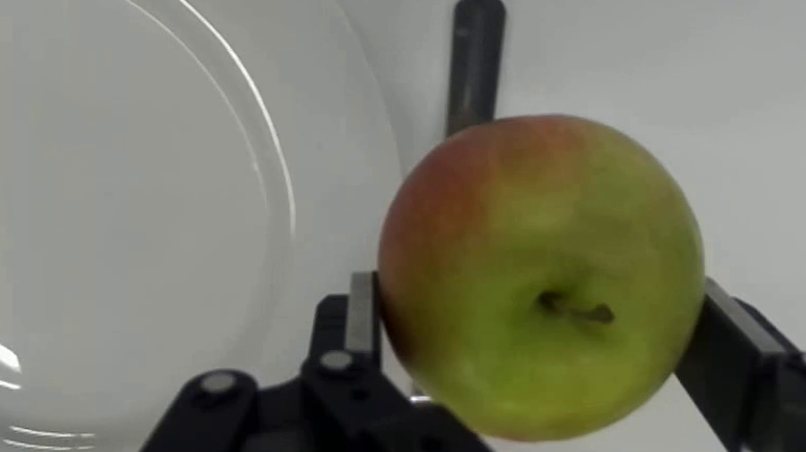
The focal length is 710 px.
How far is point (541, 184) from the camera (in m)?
0.135
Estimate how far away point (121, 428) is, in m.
0.268
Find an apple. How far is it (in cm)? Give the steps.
Pixel: (542, 267)
Edges: (379, 284), (703, 271)
Size in the image = √((703 − 379)² + (284 − 271)²) = 324 px
Real size ≈ 6.5 cm
Depth = focal length × real size / size in the image = 710 × 6.5 / 324 = 14.2 cm
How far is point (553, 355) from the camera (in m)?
0.136
